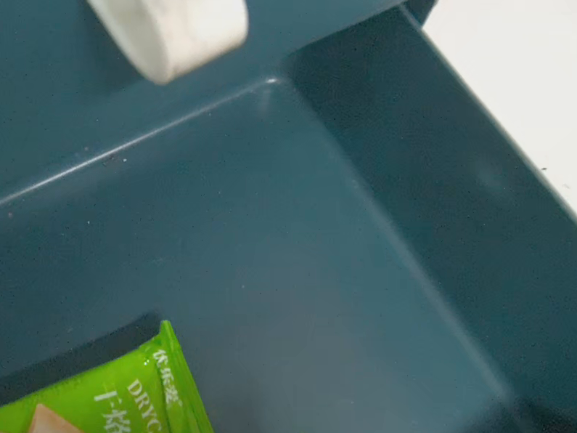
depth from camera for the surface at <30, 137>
Around 8.0 centimeters.

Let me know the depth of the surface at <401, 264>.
Around 19.8 centimeters.

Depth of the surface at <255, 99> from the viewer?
Around 21.2 centimeters.

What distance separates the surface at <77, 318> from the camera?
Around 15.4 centimeters.

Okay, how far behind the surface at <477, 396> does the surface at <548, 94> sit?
Around 9.0 centimeters.

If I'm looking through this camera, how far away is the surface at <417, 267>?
Around 19.9 centimeters.

